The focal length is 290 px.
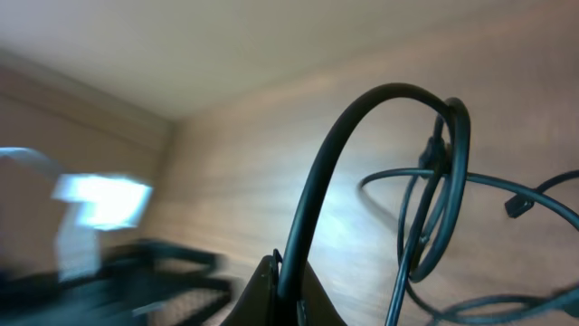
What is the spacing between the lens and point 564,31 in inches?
12.89

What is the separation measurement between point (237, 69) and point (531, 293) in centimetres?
58.7

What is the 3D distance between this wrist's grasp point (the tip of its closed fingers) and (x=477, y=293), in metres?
0.31

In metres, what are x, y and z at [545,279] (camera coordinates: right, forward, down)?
(0.247, 0.277, 0.111)

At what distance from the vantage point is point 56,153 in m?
0.78

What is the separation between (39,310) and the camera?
0.612ft

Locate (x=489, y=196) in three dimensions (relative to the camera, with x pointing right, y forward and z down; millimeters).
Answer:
(228, 327, 39)

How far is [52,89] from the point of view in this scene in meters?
0.78

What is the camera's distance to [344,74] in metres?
0.54

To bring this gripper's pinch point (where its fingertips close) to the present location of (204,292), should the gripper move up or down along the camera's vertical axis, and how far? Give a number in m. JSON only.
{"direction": "down", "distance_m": 0.058}

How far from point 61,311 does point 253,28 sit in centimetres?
45.6

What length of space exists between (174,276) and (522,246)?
33.0 cm

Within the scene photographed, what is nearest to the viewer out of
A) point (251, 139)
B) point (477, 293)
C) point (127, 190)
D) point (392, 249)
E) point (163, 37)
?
point (127, 190)

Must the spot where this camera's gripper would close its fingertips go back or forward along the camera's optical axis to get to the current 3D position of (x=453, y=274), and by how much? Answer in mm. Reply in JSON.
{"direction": "forward", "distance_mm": 232}

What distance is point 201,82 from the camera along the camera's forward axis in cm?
71.7

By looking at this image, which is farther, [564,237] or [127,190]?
[564,237]

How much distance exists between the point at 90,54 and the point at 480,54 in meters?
0.77

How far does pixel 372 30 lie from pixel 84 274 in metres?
0.46

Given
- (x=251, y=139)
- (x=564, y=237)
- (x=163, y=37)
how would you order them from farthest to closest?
(x=251, y=139)
(x=163, y=37)
(x=564, y=237)

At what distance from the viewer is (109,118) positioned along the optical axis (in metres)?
0.88

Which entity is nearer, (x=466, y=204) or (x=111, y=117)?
(x=466, y=204)

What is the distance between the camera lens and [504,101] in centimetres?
34.6

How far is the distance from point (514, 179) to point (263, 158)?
0.42 metres

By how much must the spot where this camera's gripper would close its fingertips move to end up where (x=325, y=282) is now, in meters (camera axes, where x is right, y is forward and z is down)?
(0.057, 0.339, 0.143)

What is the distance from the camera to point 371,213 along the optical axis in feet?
1.37

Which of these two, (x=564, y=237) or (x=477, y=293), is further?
(x=477, y=293)

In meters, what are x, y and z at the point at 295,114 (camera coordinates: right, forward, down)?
(0.018, 0.595, -0.096)
